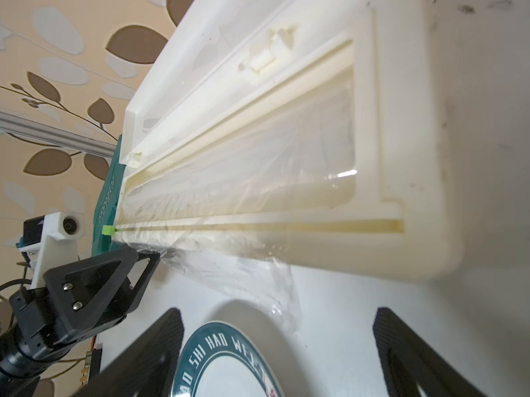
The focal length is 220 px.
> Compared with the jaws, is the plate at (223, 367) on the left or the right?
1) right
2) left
2)
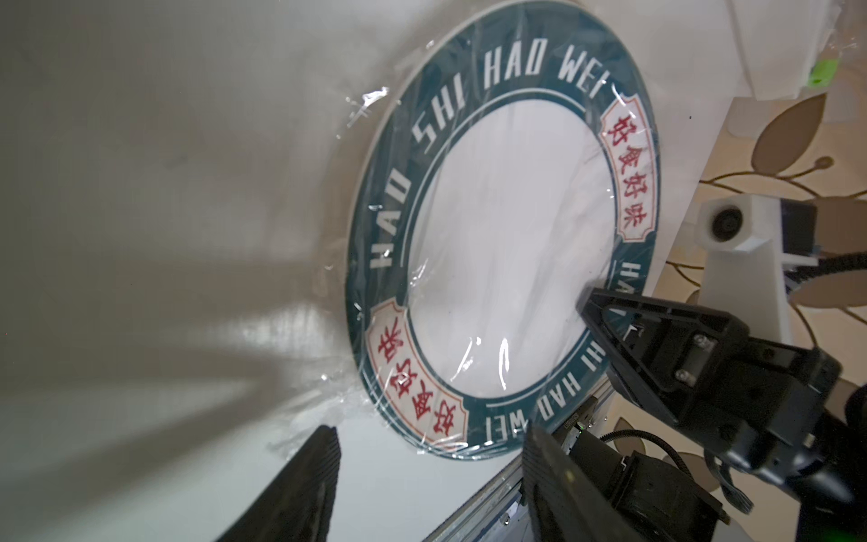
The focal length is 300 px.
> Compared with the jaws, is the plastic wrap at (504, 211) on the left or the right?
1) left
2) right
2)
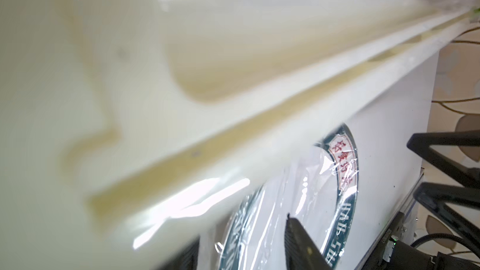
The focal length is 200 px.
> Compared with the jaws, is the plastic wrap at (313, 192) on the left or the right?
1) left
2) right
2)
